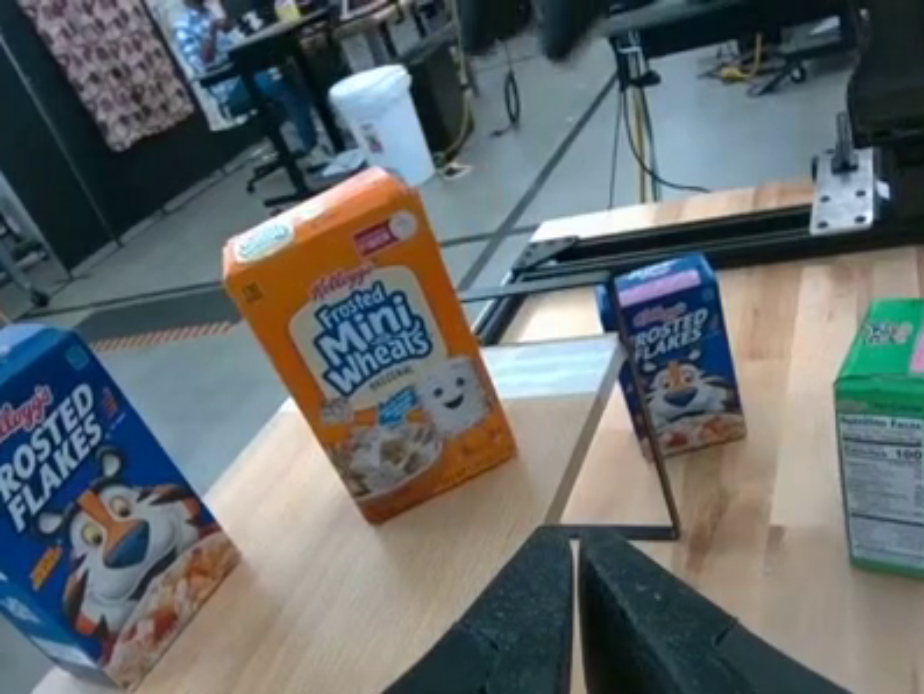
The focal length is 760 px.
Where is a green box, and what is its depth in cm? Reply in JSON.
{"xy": [899, 385], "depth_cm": 32.0}
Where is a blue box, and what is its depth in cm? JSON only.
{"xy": [15, 462], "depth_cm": 24.9}
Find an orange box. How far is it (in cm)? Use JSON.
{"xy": [340, 289], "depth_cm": 27.0}
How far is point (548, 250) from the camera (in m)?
0.807
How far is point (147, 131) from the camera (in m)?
4.968
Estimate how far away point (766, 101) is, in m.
3.512
